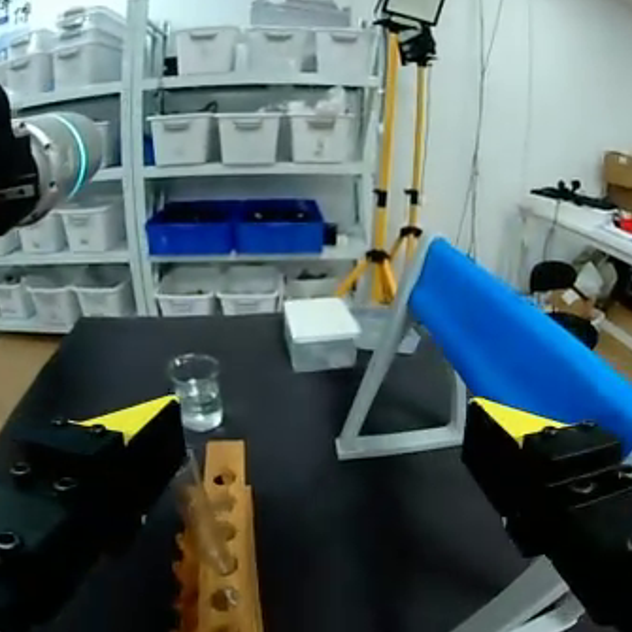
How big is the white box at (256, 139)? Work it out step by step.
Physical size ~ 25.1 cm
Edges: (221, 139), (278, 139)
Apparent size = 278 - 221 = 57 px
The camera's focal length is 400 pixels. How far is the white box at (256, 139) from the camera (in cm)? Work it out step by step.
Depth = focal length * physical size / apparent size = 400 * 25.1 / 57 = 176.1 cm
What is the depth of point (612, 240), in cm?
153.4
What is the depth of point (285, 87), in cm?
205.4
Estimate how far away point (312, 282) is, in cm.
221.8
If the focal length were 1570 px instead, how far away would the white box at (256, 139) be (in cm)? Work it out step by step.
Depth = focal length * physical size / apparent size = 1570 * 25.1 / 57 = 691.4 cm
